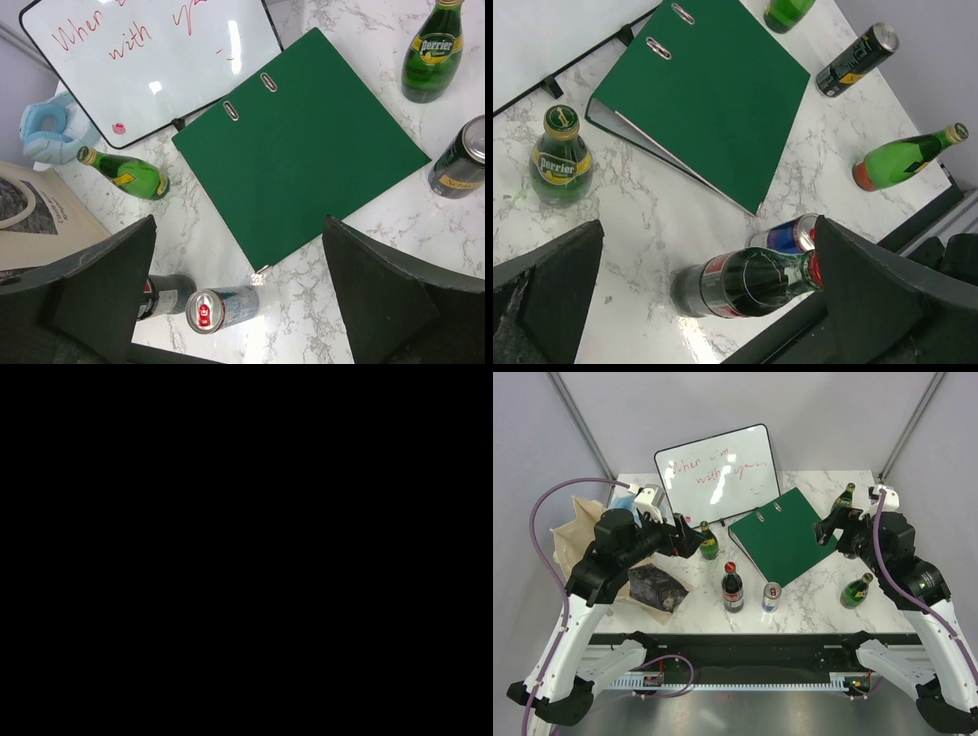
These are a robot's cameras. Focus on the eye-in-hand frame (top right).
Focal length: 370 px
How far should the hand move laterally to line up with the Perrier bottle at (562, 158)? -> 136mm left
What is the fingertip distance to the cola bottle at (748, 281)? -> roughly 172mm
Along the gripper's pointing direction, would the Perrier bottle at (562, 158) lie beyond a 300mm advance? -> no
